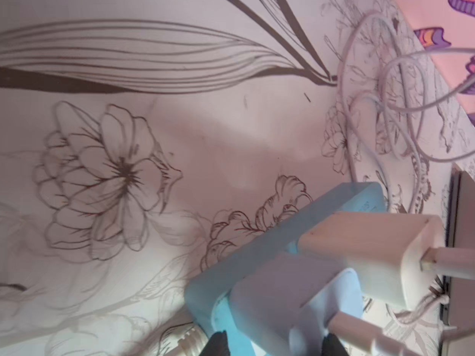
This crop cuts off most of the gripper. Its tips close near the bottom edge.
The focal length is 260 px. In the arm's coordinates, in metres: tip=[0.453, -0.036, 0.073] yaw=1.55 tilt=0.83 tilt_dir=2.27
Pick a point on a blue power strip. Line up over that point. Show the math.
Blue power strip: at (209, 287)
Where the gripper would land: (275, 348)
Gap right in the image ≈ -0.006 m
Gap up in the image ≈ 0.014 m
Image right, in the arm's axes = (cos(yaw), sin(yaw)) = (cos(1.55), sin(1.55)) = (0.021, 1.000)
Image up, in the arm's axes = (-sin(yaw), cos(yaw)) = (-1.000, 0.021)
Move = gap right × image right + gap up × image up = -0.006 × (0.021, 1.000) + 0.014 × (-1.000, 0.021) = (-0.014, -0.006) m
Goal = tip + move = (0.453, -0.036) + (-0.014, -0.006) = (0.439, -0.042) m
Distance to move = √((-0.014)² + (-0.006)²) = 0.015 m
Already lined up (within 0.02 m)? 0.015 < 0.02, so yes
